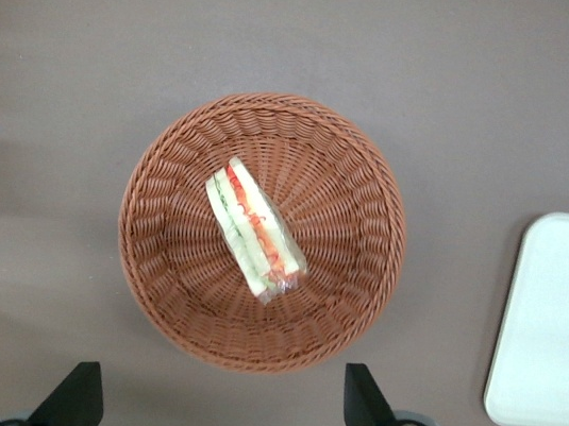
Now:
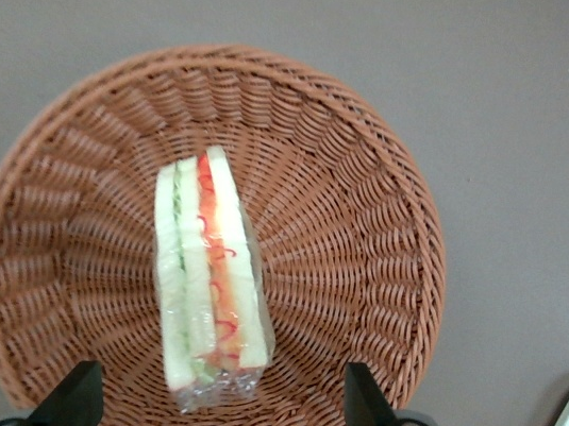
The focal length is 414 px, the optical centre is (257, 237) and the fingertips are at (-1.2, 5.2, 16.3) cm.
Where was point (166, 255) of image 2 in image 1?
[228, 231]
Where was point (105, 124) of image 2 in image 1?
[165, 168]
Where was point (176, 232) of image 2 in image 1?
[229, 217]
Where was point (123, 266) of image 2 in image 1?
[204, 247]
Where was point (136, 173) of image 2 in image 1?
[191, 189]
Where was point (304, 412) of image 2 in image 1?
[343, 299]
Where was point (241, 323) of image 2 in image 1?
[279, 252]
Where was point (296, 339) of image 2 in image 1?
[323, 256]
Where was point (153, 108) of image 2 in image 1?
[188, 148]
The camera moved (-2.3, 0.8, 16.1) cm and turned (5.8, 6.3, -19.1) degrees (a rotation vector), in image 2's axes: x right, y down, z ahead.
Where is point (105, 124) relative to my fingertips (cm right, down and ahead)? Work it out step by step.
In image 1: (165, 168)
Lens distortion: small
With the camera's turn undone = (165, 168) rotated by (-5.8, -6.3, 19.1) degrees = (140, 174)
Disparity in y = 174 - 124 = 50 px
Pixels from centre = 174 - 237 = -63 px
Depth = (focal length · move down - pixels from centre · move ahead) / disparity = (414 · 0.8 - (-63) · 16.1) / 50 = (331.2 - (-1014.3)) / 50 = 1345.5 / 50 = 26.9 cm
Right of the camera = (x - centre x) · depth / focal length = (105 - 257) · 26.9 / 414 = -9.9 cm
Down from the camera = (y - centre y) · depth / focal length = (124 - 237) · 26.9 / 414 = -7.3 cm
From the fingertips = (right, down, depth) - fingertips = (-9.9, -7.3, 26.9) - (-1.2, 5.2, 16.3) = (-8.7, -12.5, 10.6) cm
Between the fingers? no
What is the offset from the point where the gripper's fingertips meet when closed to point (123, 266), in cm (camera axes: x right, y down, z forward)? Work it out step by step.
In image 1: (204, 247)
Lens distortion: small
With the camera's turn undone = (204, 247) rotated by (-5.8, -6.3, 19.1) degrees = (150, 263)
Disparity in x = 150 - 123 = 27 px
Pixels from centre = 150 - 257 = -107 px
Depth = (focal length · move right - pixels from centre · move ahead) / disparity = (414 · (-2.3) - (-107) · 16.1) / 27 = (-952.2 - (-1722.7)) / 27 = 770.5 / 27 = 28.5 cm
Right of the camera = (x - centre x) · depth / focal length = (123 - 257) · 28.5 / 414 = -9.2 cm
Down from the camera = (y - centre y) · depth / focal length = (266 - 237) · 28.5 / 414 = 2.0 cm
From the fingertips = (right, down, depth) - fingertips = (-9.2, 2.0, 28.5) - (-1.2, 5.2, 16.3) = (-8.0, -3.2, 12.2) cm
Between the fingers? no
